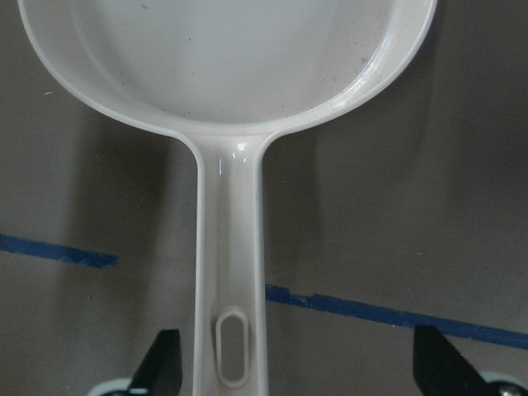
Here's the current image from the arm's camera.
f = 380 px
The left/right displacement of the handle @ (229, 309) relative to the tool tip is 2.8 centimeters left.
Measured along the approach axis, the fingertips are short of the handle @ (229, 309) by 1.1 centimeters.
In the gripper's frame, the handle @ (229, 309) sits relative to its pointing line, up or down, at 0.7 centimeters up.
